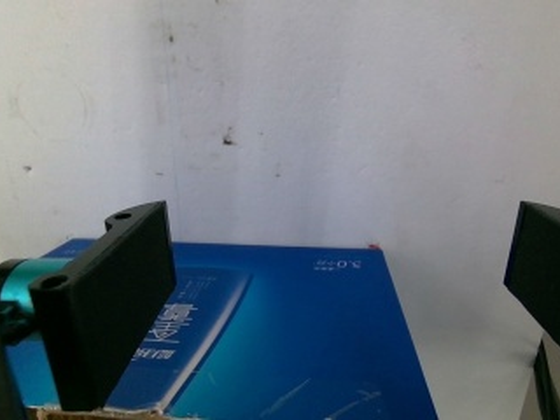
Could you figure out which of the spot at <37, 170> and the box at pixel <286, 342> is farther away? the spot at <37, 170>
Tell me the distance from the camera to the spot at <177, 242>. Report lengths in mm. approximately 306 mm
camera to the spot at <198, 310> distance pls
Report lengths in mm. approximately 212 mm
How far would I have to move to get from the spot at <471, 270> to the box at pixel <286, 342> in a straight line? Report lengths in mm. approximately 184 mm
How far off is the spot at <525, 328> from whoever took this picture? Report lengths in mm. approximately 304 mm
Looking at this photo, is the spot at <228, 347> or the spot at <471, 270> farther from where the picture was taken? the spot at <471, 270>
